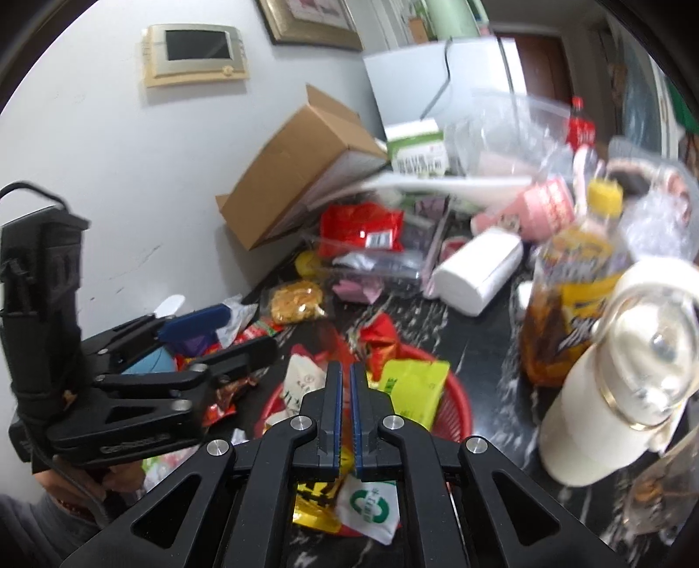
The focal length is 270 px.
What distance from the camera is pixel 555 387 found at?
205mm

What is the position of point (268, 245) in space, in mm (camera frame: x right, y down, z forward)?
(-168, -117, 571)

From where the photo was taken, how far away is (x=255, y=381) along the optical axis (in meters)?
0.326

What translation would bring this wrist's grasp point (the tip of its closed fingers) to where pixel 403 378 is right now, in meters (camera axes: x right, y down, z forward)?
(0.040, 0.018, 0.046)

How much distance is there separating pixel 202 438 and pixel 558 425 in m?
0.224

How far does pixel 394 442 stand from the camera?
0.237 feet

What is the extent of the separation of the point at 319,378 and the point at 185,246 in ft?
1.190

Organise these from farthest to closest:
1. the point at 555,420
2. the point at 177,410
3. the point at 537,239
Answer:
the point at 537,239
the point at 555,420
the point at 177,410

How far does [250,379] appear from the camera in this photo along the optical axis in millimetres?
326

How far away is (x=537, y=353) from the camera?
7.67 inches

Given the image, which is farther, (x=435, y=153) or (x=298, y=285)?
(x=435, y=153)

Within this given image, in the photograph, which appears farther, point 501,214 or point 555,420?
point 501,214

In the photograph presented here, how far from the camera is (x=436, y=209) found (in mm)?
454

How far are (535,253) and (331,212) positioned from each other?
0.334 m

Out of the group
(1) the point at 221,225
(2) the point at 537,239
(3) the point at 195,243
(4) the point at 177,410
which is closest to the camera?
(4) the point at 177,410

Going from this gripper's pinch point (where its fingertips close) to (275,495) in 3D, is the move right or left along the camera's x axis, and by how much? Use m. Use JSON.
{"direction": "left", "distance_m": 0.017}

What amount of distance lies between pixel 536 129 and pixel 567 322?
1.186ft

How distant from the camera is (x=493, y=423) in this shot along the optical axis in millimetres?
209

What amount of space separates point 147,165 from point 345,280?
0.383 meters

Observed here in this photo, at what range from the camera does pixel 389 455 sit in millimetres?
69

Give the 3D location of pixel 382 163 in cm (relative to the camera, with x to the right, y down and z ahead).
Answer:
(7.5, -26.1, 47.1)

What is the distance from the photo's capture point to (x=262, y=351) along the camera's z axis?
0.456 feet

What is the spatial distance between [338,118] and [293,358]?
0.334m

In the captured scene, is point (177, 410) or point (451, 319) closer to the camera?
point (177, 410)

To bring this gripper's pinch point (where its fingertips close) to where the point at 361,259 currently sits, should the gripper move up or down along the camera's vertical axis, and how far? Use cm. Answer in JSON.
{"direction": "up", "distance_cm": 9.6}

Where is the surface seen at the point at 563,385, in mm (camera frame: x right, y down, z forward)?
(162, 64, 142)

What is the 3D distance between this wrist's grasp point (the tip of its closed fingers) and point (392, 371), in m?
0.069
